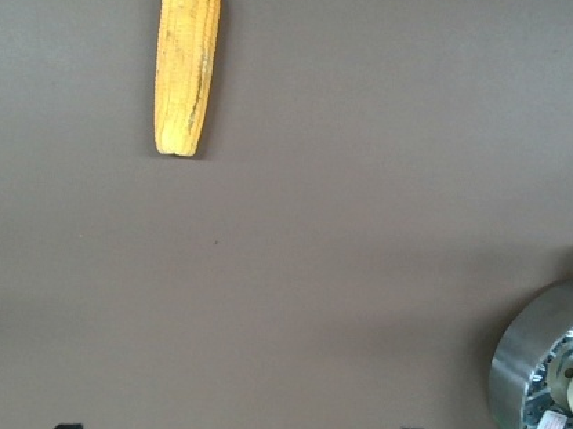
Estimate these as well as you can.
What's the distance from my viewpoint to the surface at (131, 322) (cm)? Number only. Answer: 54.5
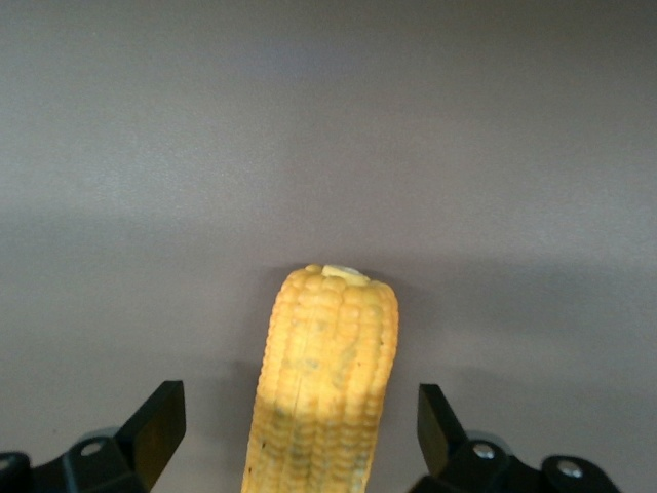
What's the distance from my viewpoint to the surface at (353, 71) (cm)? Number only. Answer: 17.8
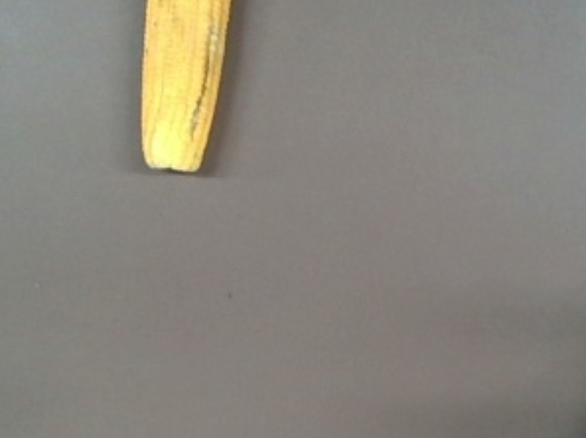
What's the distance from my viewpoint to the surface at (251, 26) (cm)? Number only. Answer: 51.8
